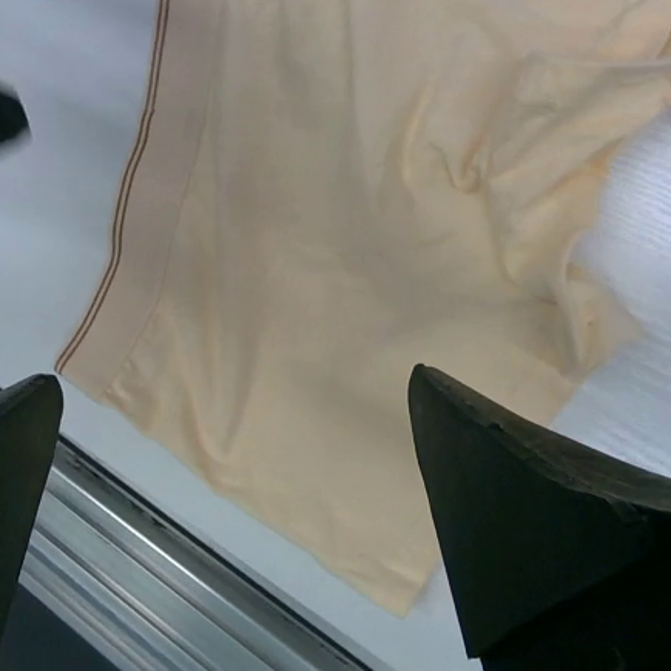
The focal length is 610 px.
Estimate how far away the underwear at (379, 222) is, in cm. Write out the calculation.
Actual span ≈ 21.1 cm
Opposite edges: (131, 157), (599, 280)
Span in pixels = √((599 − 131)² + (280 − 157)²) = 484 px
Distance = focal length × actual span / span in pixels = 610 × 21.1 / 484 = 26.6 cm
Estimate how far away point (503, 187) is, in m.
0.23
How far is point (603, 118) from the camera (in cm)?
21.6
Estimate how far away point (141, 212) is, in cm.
30.2
